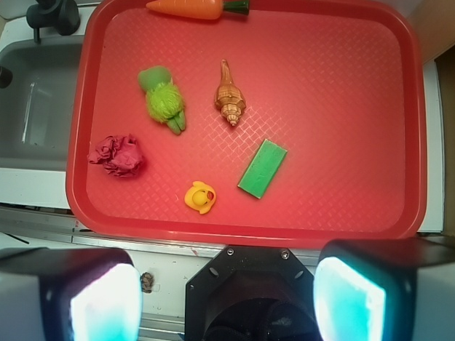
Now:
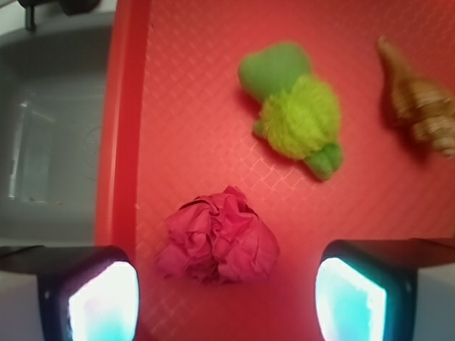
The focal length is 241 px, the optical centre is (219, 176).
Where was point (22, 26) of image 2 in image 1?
[32, 38]
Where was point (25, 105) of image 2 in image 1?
[33, 85]
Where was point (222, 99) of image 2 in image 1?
[135, 91]
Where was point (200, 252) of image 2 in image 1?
[104, 153]
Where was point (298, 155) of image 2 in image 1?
[159, 120]
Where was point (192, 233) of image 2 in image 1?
[103, 147]
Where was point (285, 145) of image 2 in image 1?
[153, 115]
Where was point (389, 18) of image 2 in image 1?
[234, 46]
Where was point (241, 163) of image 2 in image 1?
[141, 123]
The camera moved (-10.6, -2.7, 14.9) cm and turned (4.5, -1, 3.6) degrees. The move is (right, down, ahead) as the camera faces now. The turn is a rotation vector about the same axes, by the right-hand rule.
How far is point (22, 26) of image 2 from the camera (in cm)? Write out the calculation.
In image 1: (32, 38)
Lens distortion: too large to triangulate
Depth ≈ 19.0 cm
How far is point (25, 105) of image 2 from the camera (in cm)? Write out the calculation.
In image 1: (33, 85)
Lens distortion: too large to triangulate
Depth ≈ 21.7 cm
